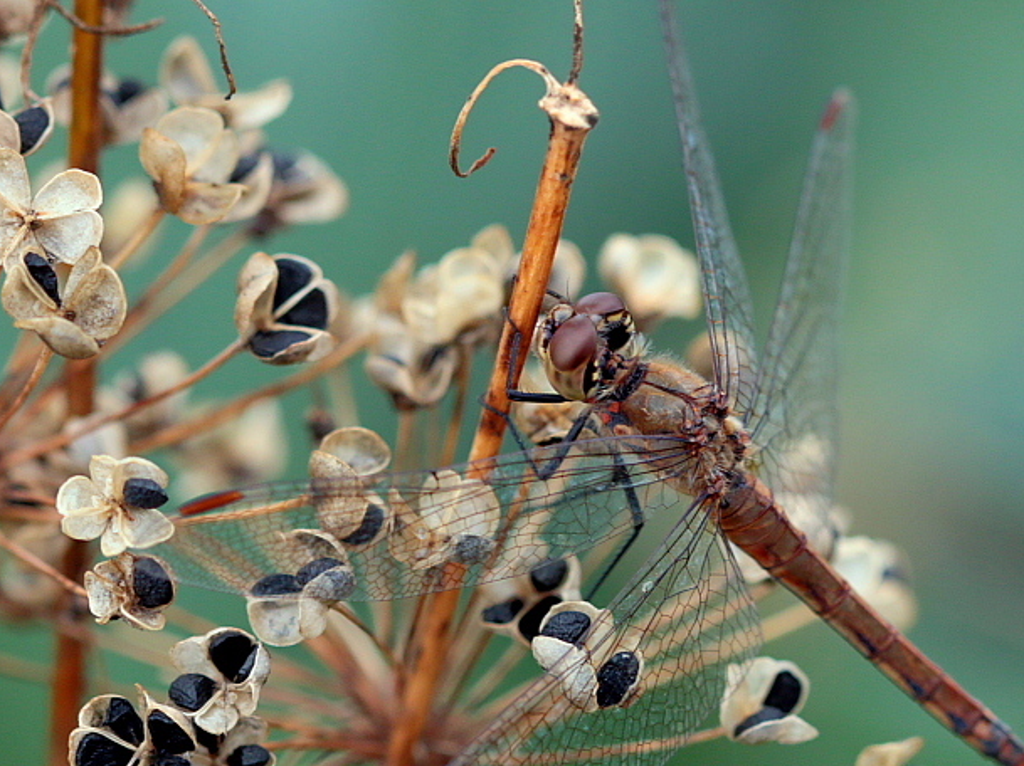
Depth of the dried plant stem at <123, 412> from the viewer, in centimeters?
It's about 11.5 cm away.
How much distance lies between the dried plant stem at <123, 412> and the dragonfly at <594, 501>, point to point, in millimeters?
Roughly 28 mm.
